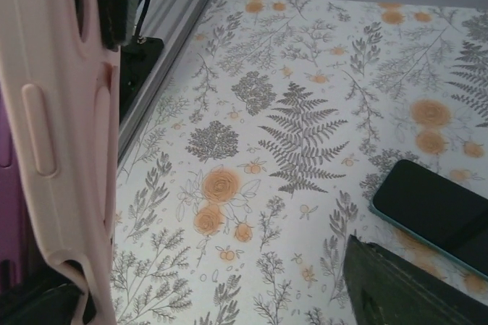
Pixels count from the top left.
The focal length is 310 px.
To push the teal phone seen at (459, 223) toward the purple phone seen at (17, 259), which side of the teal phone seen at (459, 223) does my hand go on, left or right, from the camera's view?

right

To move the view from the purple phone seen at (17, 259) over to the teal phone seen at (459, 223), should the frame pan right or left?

right

